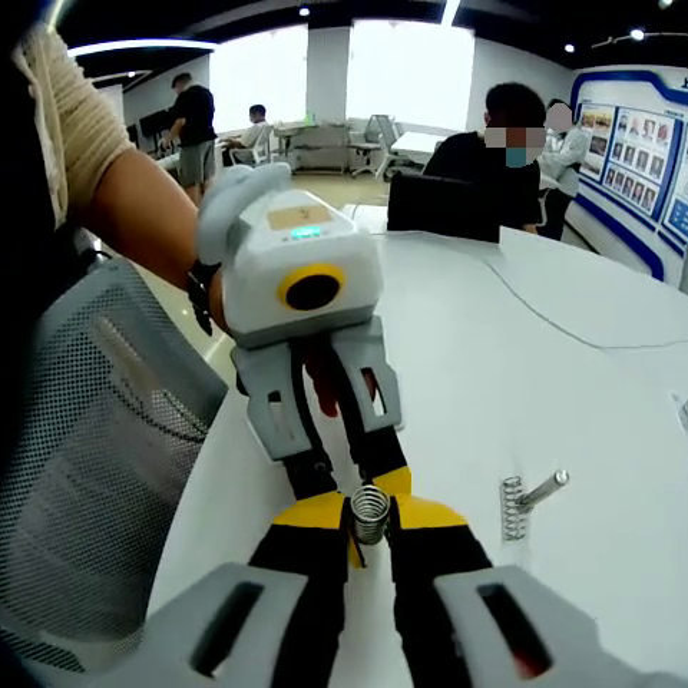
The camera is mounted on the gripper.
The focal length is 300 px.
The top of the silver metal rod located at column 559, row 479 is 2.3 inches above the table.
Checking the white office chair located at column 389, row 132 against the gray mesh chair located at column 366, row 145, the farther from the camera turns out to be the gray mesh chair.
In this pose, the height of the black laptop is 3.9 inches.
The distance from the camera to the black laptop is 19.1 inches.
